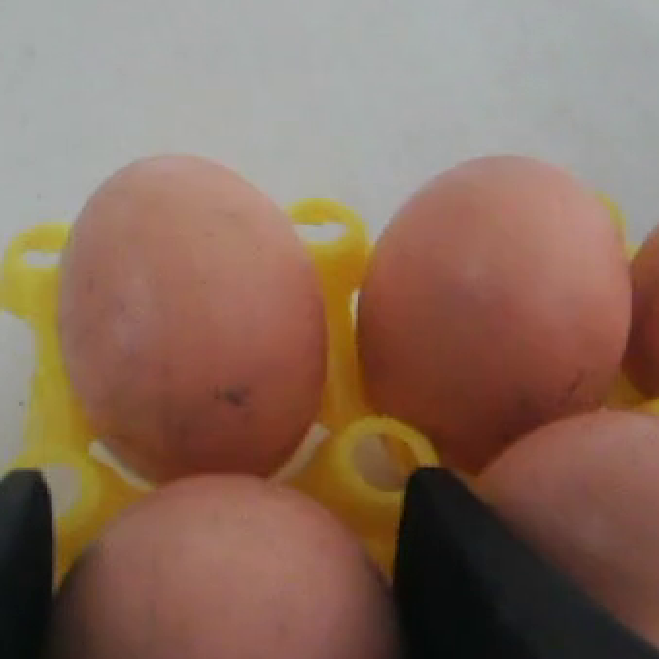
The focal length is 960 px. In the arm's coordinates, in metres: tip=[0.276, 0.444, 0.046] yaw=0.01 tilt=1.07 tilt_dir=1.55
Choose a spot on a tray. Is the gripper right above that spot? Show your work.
Tray: at (39, 273)
Where the gripper would land: (229, 537)
Gap right in the picture ≈ -0.032 m
Gap up in the picture ≈ 0.058 m
Picture right, in the arm's axes = (cos(yaw), sin(yaw)) = (cos(0.01), sin(0.01)) = (1.000, 0.010)
Picture up, in the arm's axes = (-sin(yaw), cos(yaw)) = (-0.010, 1.000)
Move = gap right × picture right + gap up × picture up = -0.032 × (1.000, 0.010) + 0.058 × (-0.010, 1.000) = (-0.033, 0.058) m
New position = tip + move = (0.276, 0.444) + (-0.033, 0.058) = (0.243, 0.502) m
Length of the move = √((-0.033)² + 0.058²) = 0.067 m
Lined up (within 0.02 m)? 0.067 ≥ 0.02, so no
